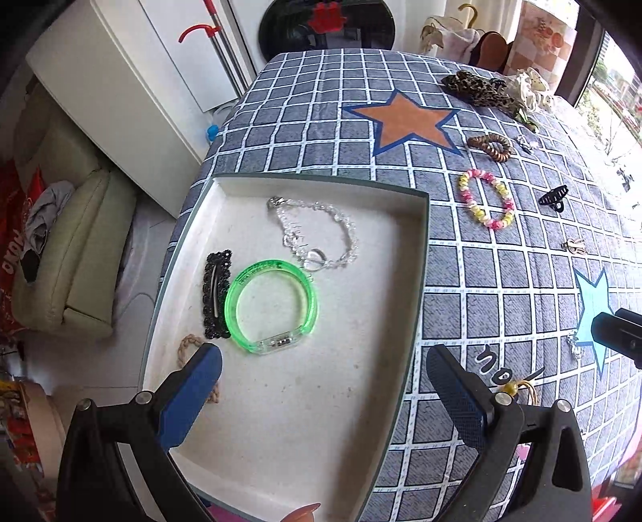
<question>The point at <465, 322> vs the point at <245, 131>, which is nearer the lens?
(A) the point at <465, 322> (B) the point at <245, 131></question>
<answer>(A) the point at <465, 322></answer>
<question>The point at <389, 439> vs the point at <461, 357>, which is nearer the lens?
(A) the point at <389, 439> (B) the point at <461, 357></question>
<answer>(A) the point at <389, 439></answer>
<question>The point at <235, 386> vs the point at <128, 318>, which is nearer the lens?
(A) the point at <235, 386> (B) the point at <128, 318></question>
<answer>(A) the point at <235, 386></answer>
